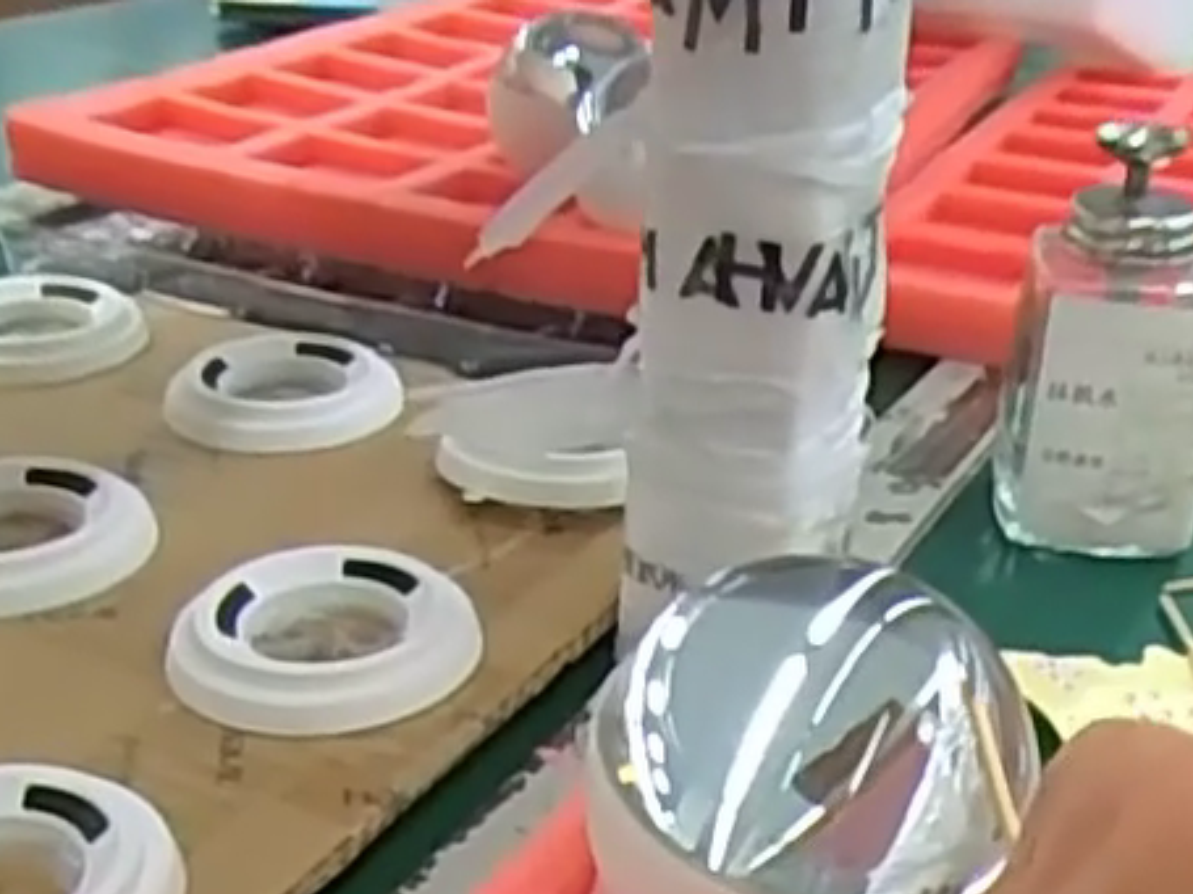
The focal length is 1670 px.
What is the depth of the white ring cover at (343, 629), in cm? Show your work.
Edge pixels: (166, 641), (483, 641)
Real size ≈ 7.6 cm
Apparent size = 483 - 166 = 317 px
Distance from the camera = focal length × real size / apparent size = 1670 × 7.6 / 317 = 40.0 cm
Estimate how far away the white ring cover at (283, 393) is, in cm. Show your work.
Edge pixels: (164, 391), (405, 391)
Real size ≈ 7.6 cm
Apparent size = 405 - 164 = 241 px
Distance from the camera = focal length × real size / apparent size = 1670 × 7.6 / 241 = 52.7 cm
